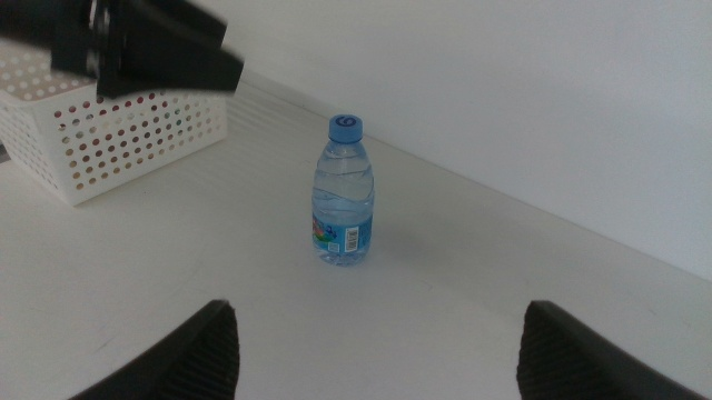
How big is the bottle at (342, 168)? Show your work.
True size ≈ 15.9 cm
Opposite edges: (342, 115), (342, 265)
Size in pixels = 265 − 115 = 150 px
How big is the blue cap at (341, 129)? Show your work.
True size ≈ 3.0 cm
Opposite edges: (329, 129), (362, 129)
Size in pixels = 362 − 329 = 33 px
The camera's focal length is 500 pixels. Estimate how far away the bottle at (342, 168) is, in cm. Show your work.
Distance from the camera = focal length × true size ÷ size in pixels = 500 × 15.9 ÷ 150 = 53.0 cm
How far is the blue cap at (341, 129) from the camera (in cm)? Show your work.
Distance from the camera = focal length × true size ÷ size in pixels = 500 × 3.0 ÷ 33 = 45.5 cm
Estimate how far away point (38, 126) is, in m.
0.507
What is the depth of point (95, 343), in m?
0.444
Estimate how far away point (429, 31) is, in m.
0.619
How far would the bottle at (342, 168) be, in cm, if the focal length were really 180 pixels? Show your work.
Distance from the camera = focal length × true size ÷ size in pixels = 180 × 15.9 ÷ 150 = 19.1 cm
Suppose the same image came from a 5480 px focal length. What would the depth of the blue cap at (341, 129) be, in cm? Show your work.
Distance from the camera = focal length × true size ÷ size in pixels = 5480 × 3.0 ÷ 33 = 498.2 cm
